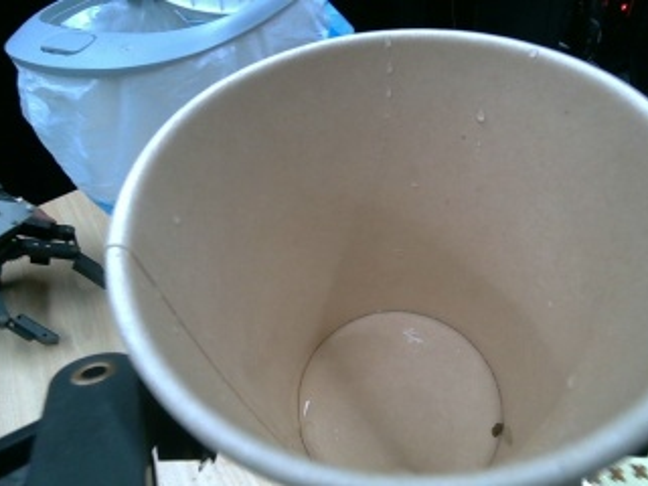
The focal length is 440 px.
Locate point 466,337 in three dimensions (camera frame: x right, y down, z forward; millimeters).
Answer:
(53, 35, 161)

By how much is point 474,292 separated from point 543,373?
41 mm

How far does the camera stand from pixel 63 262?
513 millimetres

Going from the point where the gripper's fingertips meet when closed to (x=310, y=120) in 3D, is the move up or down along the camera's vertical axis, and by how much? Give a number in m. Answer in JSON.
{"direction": "up", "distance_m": 0.039}

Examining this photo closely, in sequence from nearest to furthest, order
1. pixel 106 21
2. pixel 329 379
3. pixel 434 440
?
pixel 434 440 → pixel 329 379 → pixel 106 21

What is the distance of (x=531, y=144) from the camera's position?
96mm

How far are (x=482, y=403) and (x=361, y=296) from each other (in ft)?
0.186

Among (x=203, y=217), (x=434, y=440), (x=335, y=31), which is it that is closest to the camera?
(x=203, y=217)

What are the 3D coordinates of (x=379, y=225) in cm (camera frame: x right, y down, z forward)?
(1.9, -0.6, 14.9)

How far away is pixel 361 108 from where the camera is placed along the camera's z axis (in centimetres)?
11.3

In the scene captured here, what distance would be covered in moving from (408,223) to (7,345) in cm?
45.7

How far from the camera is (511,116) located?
97 millimetres

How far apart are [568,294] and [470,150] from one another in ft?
0.140

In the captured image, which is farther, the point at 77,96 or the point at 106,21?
the point at 106,21

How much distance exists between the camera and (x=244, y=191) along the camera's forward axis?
0.103 meters

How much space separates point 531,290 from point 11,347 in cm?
48.7

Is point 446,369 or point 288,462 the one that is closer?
point 288,462

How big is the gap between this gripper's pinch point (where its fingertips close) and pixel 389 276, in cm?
5.4

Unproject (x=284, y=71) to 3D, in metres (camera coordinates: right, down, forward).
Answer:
(-0.009, -0.038, 0.098)

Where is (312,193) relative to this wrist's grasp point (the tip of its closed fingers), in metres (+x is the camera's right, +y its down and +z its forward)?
(-0.017, -0.023, 0.016)

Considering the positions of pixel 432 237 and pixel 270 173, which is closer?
pixel 270 173

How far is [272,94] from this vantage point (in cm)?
9.9

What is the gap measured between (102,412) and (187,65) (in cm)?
24.2

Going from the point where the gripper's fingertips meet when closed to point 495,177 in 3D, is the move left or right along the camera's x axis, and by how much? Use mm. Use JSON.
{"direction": "right", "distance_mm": 30}

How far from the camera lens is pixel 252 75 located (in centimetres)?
9.5

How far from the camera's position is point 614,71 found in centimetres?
183.0

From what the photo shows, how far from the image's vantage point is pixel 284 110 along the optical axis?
0.339 feet
